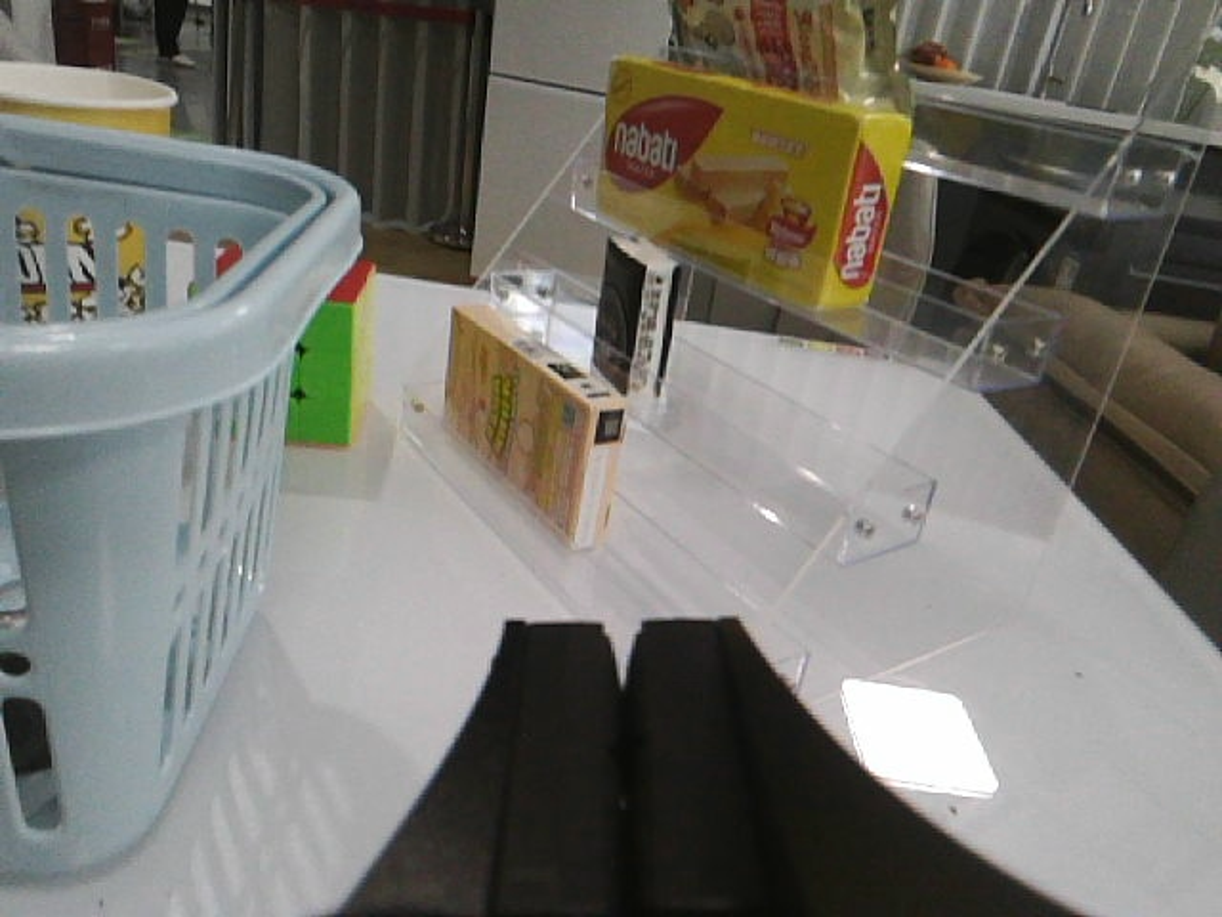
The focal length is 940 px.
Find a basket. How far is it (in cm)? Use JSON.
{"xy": [146, 344], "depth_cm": 20.0}
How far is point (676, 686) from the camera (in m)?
0.098
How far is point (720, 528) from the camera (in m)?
0.554
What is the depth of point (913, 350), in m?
0.438
